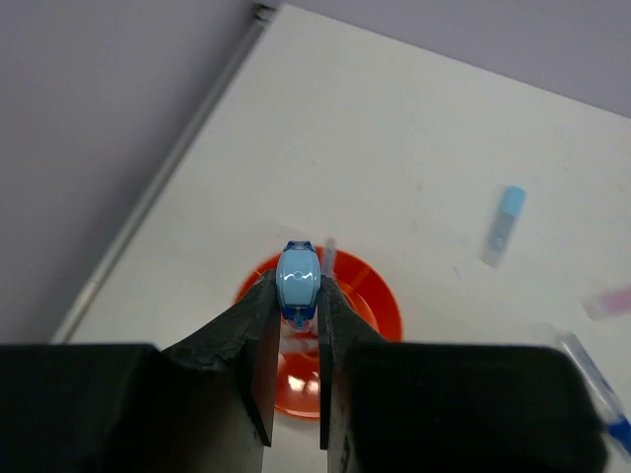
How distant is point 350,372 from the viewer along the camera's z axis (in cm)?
4.0

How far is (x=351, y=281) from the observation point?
357 mm

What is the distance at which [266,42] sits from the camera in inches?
23.10

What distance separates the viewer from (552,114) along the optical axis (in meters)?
0.583

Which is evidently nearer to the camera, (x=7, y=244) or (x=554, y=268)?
(x=7, y=244)

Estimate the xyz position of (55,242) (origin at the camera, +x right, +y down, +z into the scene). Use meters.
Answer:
(-0.263, 0.003, 0.388)

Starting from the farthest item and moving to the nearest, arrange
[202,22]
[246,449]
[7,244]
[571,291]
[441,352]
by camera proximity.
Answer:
1. [202,22]
2. [571,291]
3. [7,244]
4. [246,449]
5. [441,352]

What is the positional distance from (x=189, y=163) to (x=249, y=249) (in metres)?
0.142

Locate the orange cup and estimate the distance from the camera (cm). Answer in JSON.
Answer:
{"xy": [380, 303], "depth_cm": 35.9}

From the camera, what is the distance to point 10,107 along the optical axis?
297 mm

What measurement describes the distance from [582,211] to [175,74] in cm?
56.8

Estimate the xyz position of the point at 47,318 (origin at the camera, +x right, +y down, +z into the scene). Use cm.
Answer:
(-28.3, 8.3, 40.5)

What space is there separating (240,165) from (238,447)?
1.479 ft

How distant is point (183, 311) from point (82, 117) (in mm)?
216

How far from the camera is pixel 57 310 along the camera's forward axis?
0.412 m

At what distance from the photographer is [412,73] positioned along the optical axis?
59.0cm

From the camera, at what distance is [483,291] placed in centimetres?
45.5

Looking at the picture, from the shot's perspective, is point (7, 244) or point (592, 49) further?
point (592, 49)
